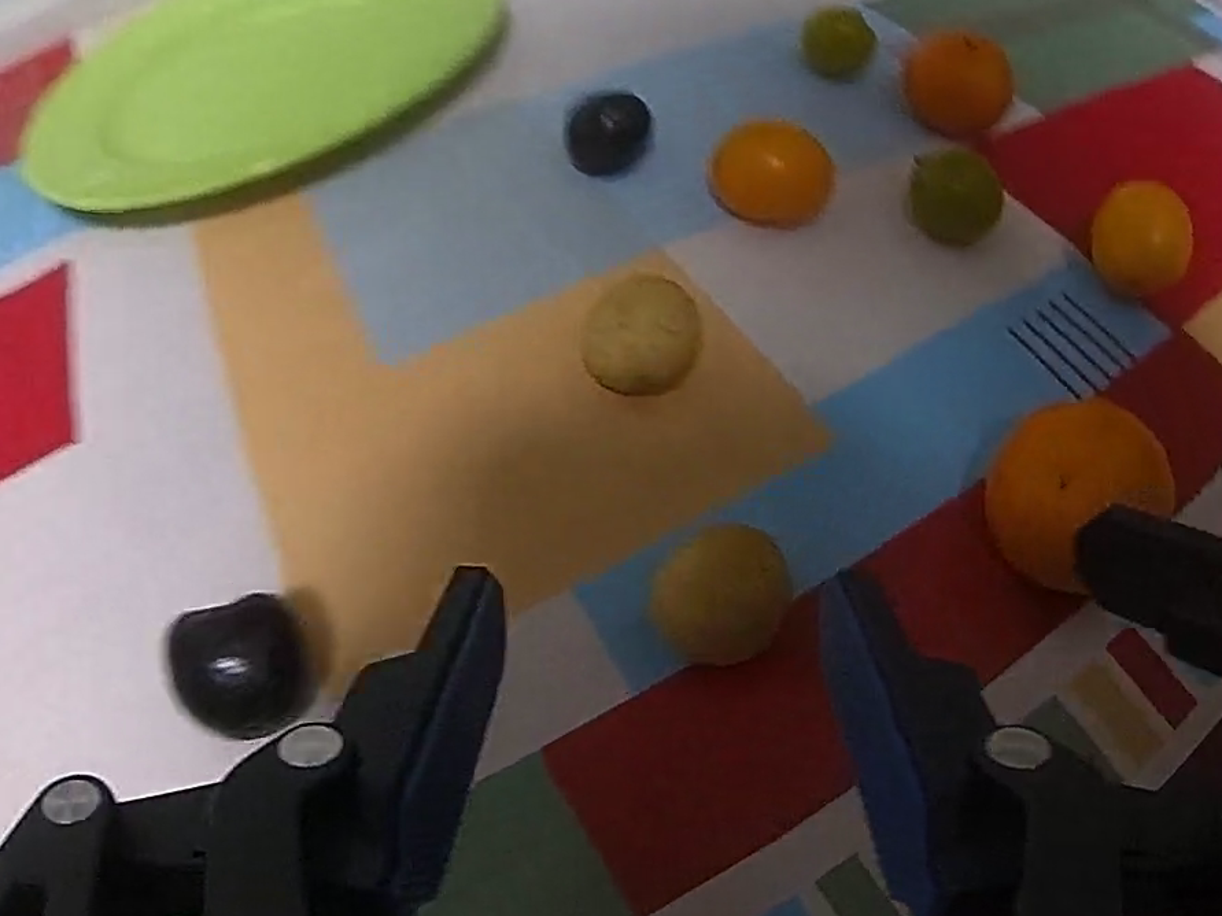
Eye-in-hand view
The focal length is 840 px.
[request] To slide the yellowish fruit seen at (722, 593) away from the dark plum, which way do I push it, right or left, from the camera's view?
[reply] Right.
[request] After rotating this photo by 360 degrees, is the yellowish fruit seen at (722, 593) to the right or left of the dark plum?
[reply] Right.
